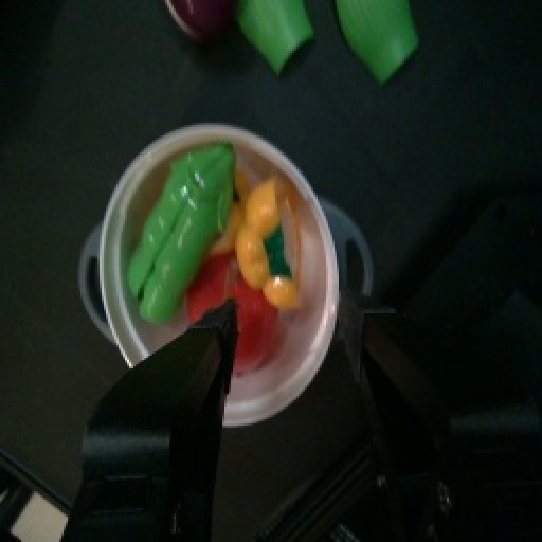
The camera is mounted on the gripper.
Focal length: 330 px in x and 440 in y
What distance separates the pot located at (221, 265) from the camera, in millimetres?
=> 166 millimetres, roughly.
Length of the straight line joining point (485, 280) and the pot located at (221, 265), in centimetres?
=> Estimated: 15.7 centimetres.
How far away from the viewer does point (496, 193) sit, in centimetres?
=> I'd say 18.7 centimetres.
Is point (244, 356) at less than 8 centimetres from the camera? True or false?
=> false
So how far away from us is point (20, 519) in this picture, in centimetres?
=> It's about 28.0 centimetres away.
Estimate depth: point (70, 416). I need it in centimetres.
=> That's 24.9 centimetres.
